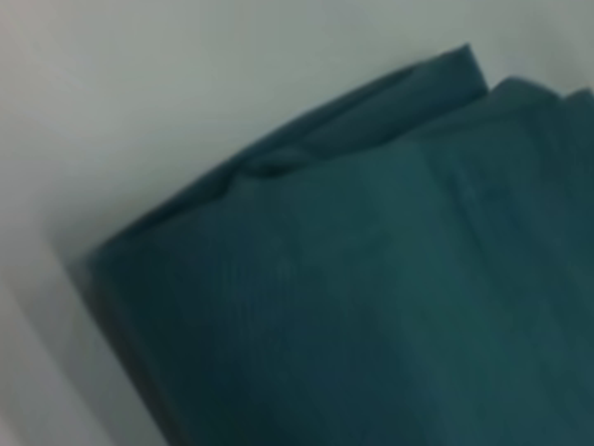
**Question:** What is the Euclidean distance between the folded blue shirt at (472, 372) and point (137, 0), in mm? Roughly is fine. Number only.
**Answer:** 136

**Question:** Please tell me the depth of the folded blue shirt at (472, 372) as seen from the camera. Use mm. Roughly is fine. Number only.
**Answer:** 242

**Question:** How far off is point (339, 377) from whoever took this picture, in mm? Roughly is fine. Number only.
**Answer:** 210

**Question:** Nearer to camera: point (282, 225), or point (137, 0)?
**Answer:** point (282, 225)

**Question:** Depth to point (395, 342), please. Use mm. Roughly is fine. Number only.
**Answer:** 224

